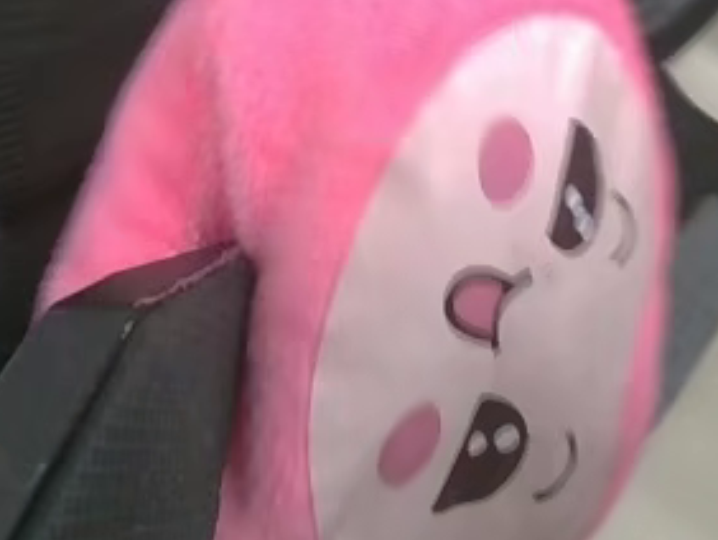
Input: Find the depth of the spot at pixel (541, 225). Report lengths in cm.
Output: 10.3 centimeters.
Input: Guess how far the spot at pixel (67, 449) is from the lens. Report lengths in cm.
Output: 6.7 centimeters.
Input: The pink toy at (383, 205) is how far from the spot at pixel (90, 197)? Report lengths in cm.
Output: 3.8 centimeters.
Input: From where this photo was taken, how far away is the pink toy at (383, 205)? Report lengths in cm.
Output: 9.6 centimeters.
